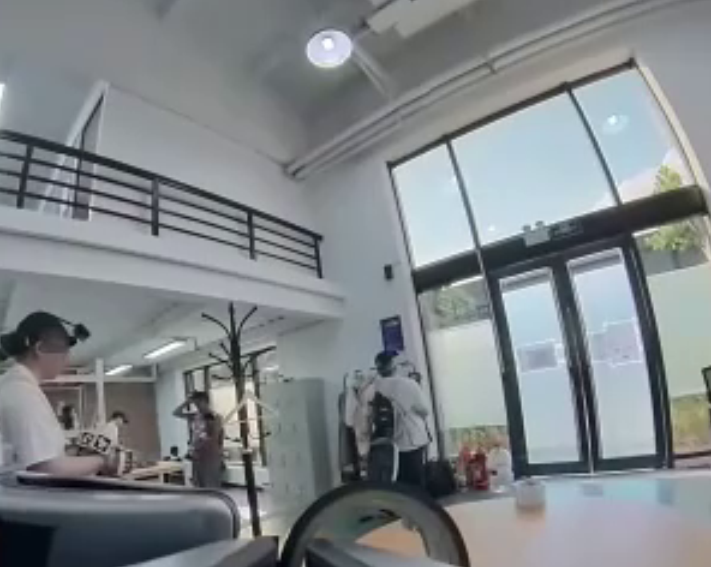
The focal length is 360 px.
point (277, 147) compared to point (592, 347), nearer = point (592, 347)
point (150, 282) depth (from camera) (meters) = 2.6
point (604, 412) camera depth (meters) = 3.3
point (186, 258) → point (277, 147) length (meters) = 2.7
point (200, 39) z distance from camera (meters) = 3.9
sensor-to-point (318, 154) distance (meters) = 5.0
